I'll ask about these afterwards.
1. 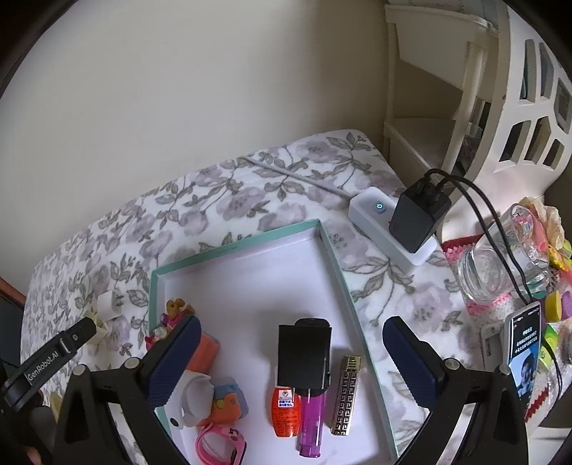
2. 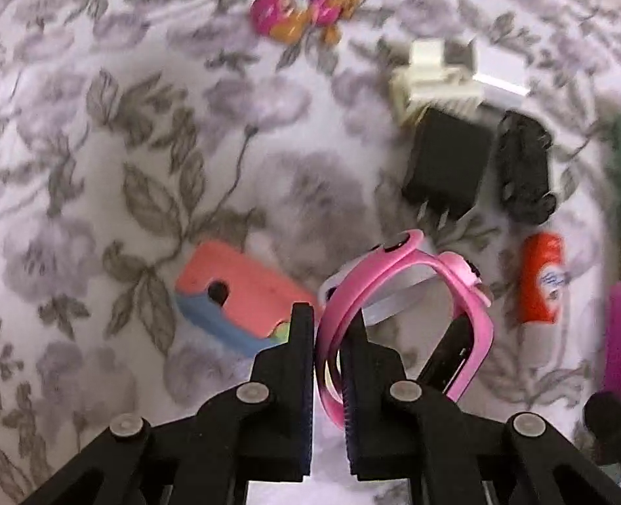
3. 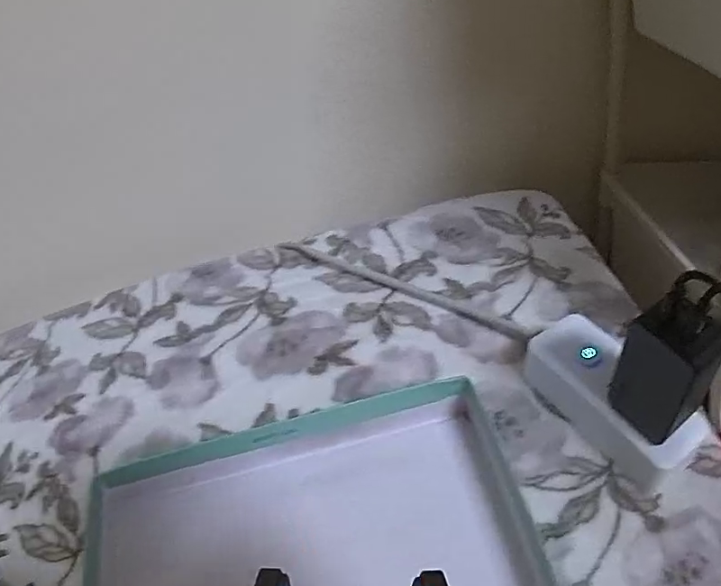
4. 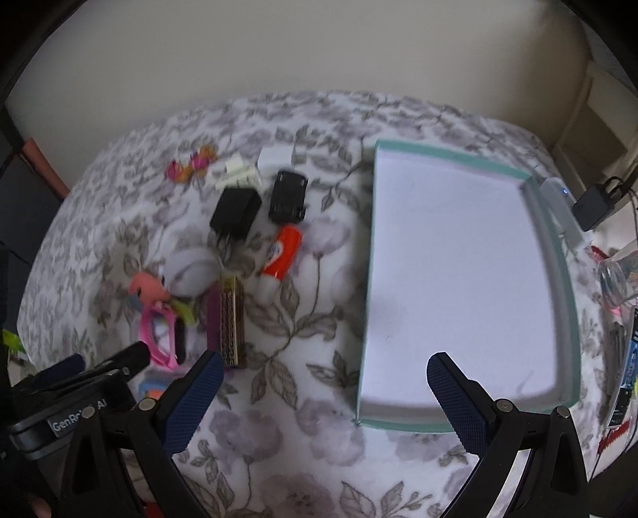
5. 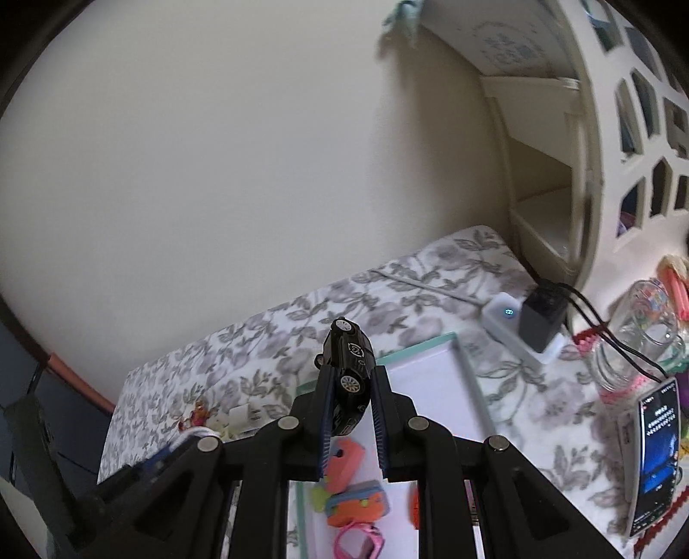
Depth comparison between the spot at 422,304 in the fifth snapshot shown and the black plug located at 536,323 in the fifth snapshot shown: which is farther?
the spot at 422,304 in the fifth snapshot shown
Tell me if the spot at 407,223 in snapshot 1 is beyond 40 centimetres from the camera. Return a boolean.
false
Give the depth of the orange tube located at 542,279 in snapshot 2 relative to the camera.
19.1 centimetres
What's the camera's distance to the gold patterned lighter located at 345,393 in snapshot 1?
16.2 centimetres
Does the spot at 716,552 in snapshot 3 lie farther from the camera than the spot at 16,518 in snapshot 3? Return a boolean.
false
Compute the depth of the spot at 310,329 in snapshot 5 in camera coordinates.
46.6 centimetres
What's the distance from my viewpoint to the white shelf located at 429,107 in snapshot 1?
35.2 centimetres
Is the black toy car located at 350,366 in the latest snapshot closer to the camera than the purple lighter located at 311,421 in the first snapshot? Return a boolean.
true
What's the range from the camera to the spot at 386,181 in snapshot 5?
42.4 centimetres
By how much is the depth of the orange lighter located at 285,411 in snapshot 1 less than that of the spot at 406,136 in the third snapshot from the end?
31.8 centimetres
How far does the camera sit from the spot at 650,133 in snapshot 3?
49.4 centimetres
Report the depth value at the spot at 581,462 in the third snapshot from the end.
28.4 centimetres
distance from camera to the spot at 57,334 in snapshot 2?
19.1 centimetres
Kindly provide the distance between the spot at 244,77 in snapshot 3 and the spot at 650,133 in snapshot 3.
38.4 centimetres
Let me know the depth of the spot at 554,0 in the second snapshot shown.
29.1 centimetres
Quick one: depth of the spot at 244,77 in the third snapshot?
42.4 centimetres
